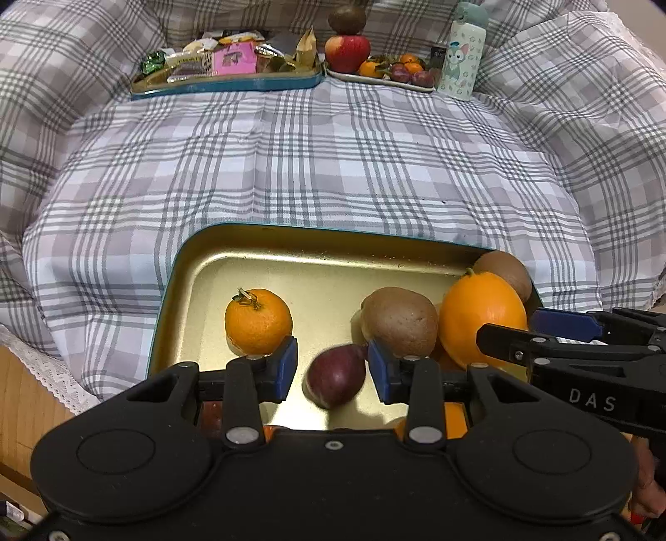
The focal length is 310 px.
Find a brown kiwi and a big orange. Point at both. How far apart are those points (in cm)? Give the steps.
Brown kiwi: at (500, 264), depth: about 24.0 cm
Big orange: at (257, 318), depth: about 18.3 cm
Difference in the image plane: about 19.3 cm
Depth difference = 24.0 - 18.3 = 5.7 cm
Straight-line distance = sqrt(difference in the image plane^2 + depth difference^2) = sqrt(19.3^2 + 5.7^2) = 20.1 cm
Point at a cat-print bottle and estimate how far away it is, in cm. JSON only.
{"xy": [465, 36], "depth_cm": 37.8}
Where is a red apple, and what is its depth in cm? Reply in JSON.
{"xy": [345, 53], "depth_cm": 40.7}
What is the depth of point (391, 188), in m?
0.297
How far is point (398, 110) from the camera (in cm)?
39.9
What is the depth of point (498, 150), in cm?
37.7
